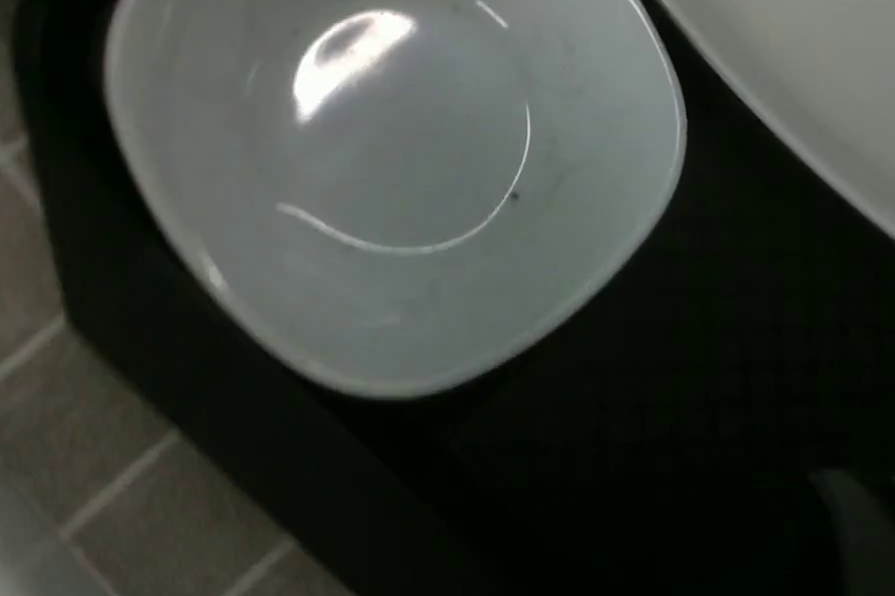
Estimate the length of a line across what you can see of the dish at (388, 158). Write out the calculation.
Real span ≈ 13.1 cm
Opposite edges: (128, 162), (682, 162)
Apparent span = 682 - 128 = 554 px
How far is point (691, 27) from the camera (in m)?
0.255
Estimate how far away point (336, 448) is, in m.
0.211
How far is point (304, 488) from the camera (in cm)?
21.0
